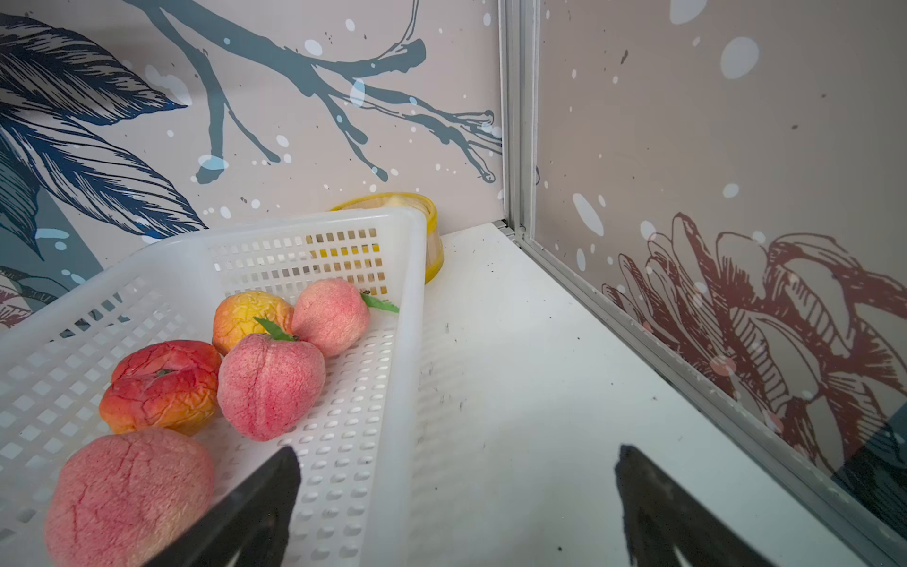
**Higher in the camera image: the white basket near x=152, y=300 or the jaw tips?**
The white basket near x=152, y=300.

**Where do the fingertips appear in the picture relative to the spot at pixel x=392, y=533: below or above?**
Above.

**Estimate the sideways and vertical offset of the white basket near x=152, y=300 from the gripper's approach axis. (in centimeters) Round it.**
Left by 27 cm / down by 5 cm.

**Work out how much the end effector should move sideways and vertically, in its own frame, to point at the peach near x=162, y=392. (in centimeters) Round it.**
Left by 20 cm / down by 7 cm.

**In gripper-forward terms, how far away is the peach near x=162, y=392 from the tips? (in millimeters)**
Approximately 94 mm.

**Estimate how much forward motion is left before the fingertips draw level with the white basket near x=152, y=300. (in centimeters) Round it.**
Approximately 18 cm.

